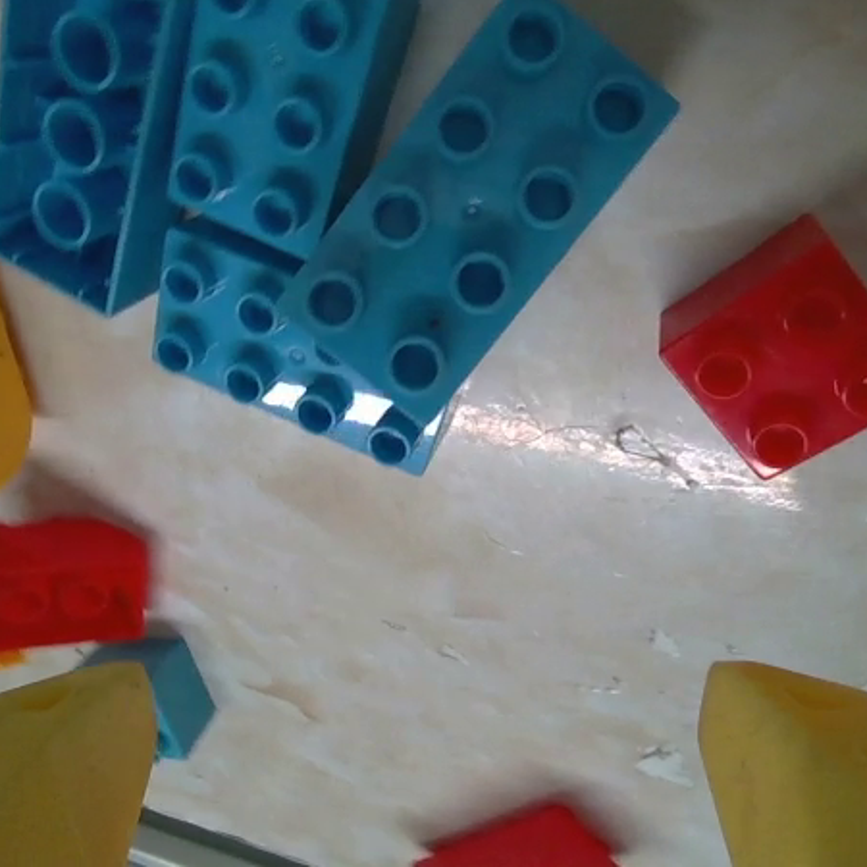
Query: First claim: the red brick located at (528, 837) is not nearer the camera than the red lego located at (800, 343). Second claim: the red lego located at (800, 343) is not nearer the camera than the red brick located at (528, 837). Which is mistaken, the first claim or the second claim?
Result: the second claim
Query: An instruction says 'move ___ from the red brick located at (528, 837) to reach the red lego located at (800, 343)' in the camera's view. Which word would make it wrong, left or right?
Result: left
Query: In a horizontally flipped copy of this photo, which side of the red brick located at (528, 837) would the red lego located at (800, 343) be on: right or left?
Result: left
